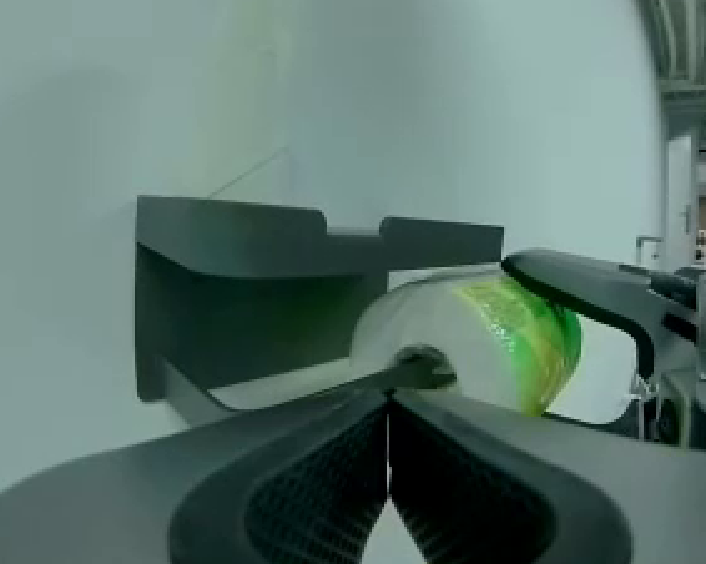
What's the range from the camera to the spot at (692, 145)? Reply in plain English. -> 309.7 centimetres, roughly.
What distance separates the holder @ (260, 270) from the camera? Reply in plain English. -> The camera is 10.3 centimetres from the holder @ (260, 270).
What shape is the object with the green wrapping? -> Roughly cylindrical
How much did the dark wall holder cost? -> I can't tell its price from the photo.
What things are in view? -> A wall holder, a wrapped roll, gripper jaws, another gripper and a wall
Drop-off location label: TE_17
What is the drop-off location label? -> The drop-off location label is TE_17.
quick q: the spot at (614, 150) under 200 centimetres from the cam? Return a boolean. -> True
